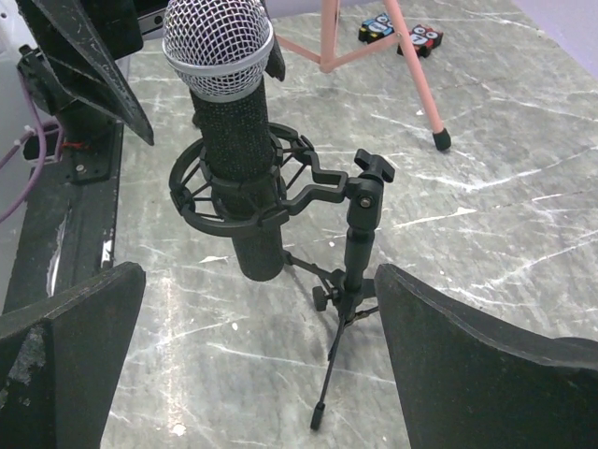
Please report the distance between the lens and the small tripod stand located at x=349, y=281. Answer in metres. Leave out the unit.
0.328

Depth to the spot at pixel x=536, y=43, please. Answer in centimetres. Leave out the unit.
68.1

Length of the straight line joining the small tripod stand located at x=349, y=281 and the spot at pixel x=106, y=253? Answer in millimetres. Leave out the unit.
304

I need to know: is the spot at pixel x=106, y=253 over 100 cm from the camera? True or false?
false

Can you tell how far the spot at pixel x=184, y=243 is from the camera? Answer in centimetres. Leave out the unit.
47.5

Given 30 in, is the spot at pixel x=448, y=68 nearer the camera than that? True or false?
true

